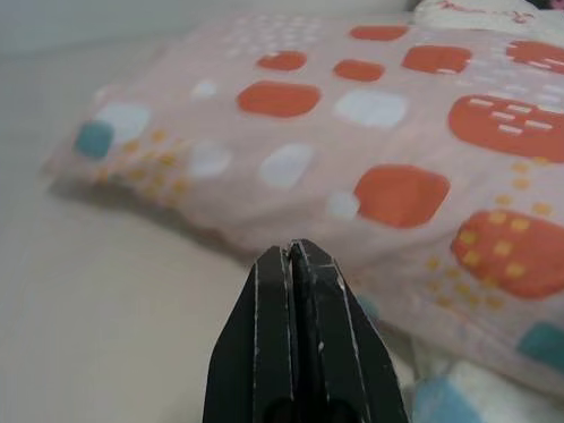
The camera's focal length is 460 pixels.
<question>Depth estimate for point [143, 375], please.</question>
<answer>Point [143, 375] has a depth from the camera of 39.3 cm.</answer>
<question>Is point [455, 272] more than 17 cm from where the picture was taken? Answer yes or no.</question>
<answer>Yes.</answer>
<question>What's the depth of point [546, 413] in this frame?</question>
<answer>From where the picture was taken, point [546, 413] is about 30.6 cm away.</answer>
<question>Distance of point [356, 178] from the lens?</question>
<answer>Relative to the camera, point [356, 178] sits at a depth of 35.4 cm.</answer>
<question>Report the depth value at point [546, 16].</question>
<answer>Measured from the camera, point [546, 16] is 79.7 cm away.</answer>
